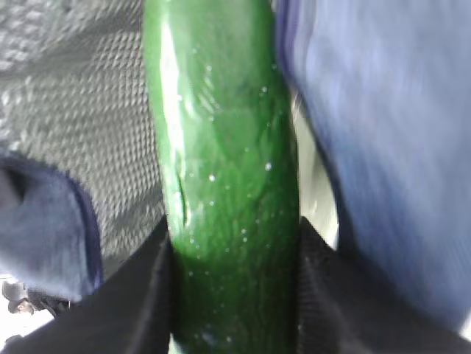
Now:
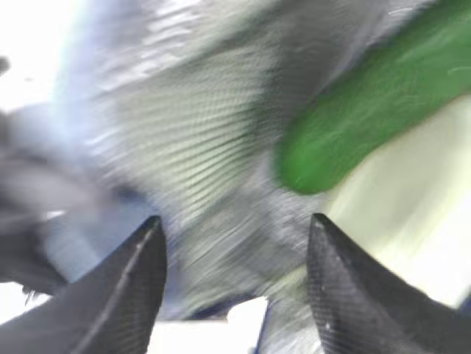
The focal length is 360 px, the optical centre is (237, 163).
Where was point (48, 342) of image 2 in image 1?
on the gripper
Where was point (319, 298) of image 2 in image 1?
on the gripper
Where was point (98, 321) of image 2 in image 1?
on the gripper
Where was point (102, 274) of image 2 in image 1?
on the gripper
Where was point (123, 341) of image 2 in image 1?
on the gripper
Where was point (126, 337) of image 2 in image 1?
on the gripper
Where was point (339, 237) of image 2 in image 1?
on the gripper
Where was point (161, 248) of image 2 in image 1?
on the gripper
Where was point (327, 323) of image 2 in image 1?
on the gripper
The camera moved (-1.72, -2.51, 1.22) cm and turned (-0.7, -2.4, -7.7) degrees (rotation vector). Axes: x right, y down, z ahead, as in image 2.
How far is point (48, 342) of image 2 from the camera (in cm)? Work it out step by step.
Same point in image 1: it moves with the camera, so can't triangulate
Depth by eye ≈ 5.8 cm
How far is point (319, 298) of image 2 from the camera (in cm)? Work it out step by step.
Same point in image 1: it moves with the camera, so can't triangulate
Depth by eye ≈ 10.3 cm
